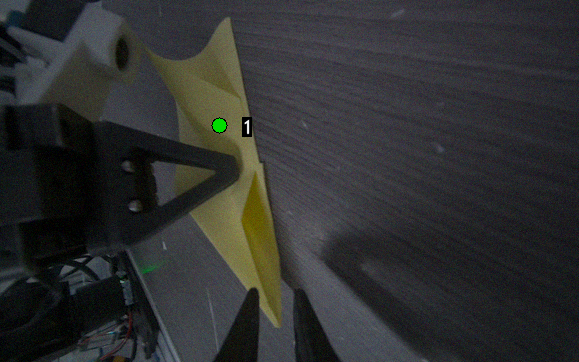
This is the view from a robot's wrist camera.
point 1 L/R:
left
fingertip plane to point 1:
94 millimetres
